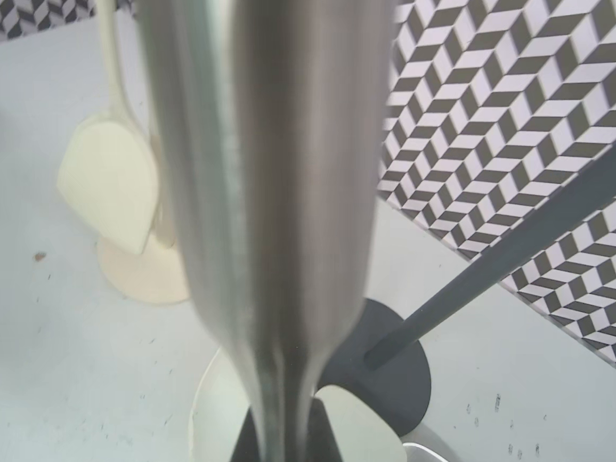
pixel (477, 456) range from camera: 42.0 centimeters.
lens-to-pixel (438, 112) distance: 44.4 centimeters.
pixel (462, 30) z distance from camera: 38.6 centimeters.
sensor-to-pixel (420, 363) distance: 44.8 centimeters.
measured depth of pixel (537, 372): 51.5 centimeters.
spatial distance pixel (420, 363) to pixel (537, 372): 17.3 centimeters.
